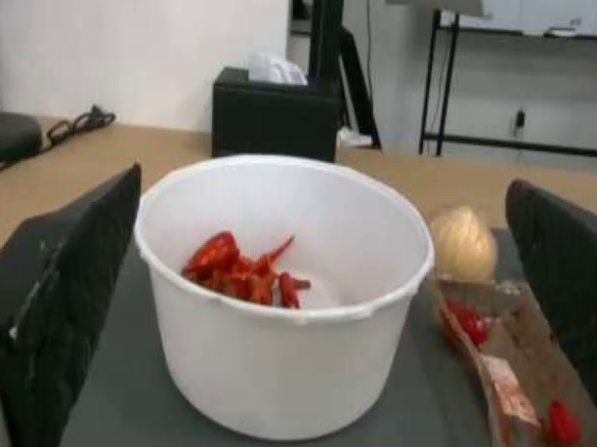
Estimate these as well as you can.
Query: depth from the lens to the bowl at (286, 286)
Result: 42.6 cm or so.
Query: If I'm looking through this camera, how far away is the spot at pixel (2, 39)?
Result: Roughly 80.9 cm.
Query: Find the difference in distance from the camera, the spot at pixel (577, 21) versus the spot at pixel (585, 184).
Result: The gap is 194.6 cm.
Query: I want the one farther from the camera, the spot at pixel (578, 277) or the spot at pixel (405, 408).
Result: The spot at pixel (405, 408) is the more distant one.
